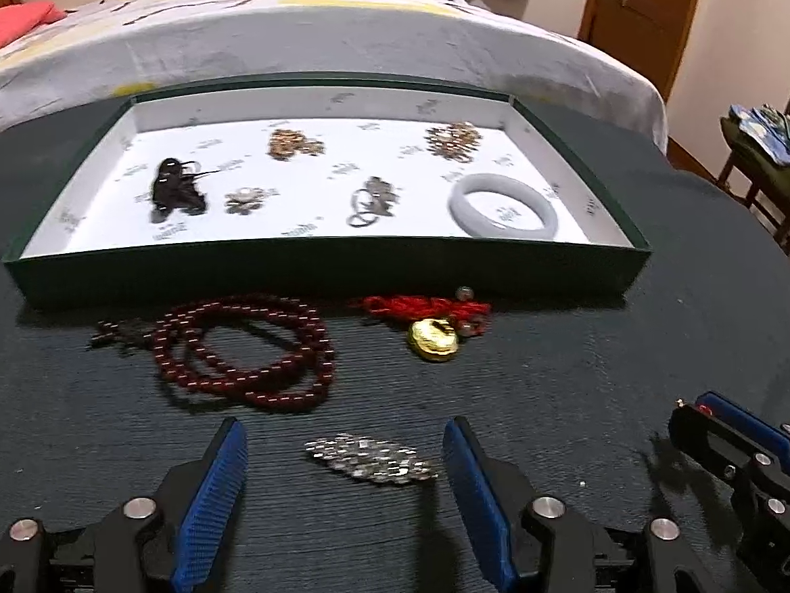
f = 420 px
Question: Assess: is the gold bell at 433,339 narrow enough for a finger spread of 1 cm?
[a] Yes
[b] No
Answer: [b] No

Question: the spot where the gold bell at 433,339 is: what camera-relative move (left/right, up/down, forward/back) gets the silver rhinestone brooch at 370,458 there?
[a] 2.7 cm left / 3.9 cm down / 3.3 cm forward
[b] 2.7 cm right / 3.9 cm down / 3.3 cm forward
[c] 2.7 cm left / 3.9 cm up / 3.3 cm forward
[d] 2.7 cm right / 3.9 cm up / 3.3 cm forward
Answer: [d] 2.7 cm right / 3.9 cm up / 3.3 cm forward

